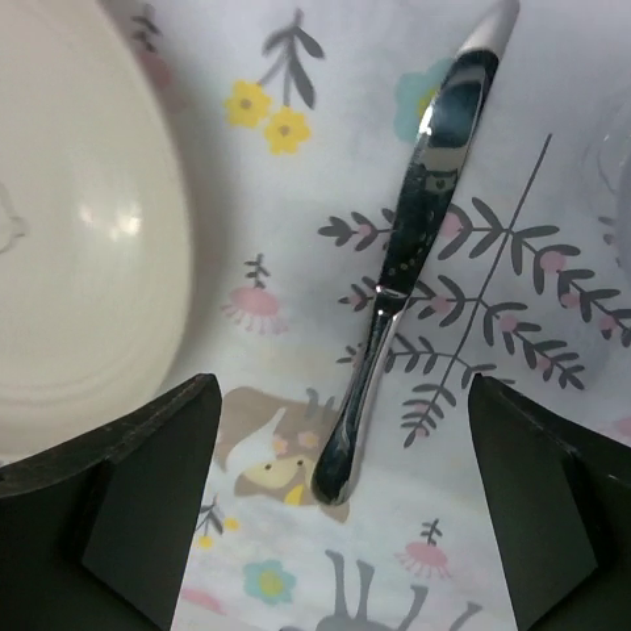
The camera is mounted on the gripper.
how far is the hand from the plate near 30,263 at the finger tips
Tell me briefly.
The Euclidean distance from the gripper fingertips to the plate near 30,263 is 136 millimeters.
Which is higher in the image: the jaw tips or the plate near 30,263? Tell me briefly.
The plate near 30,263 is higher in the image.
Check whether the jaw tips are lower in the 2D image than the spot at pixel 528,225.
Yes.
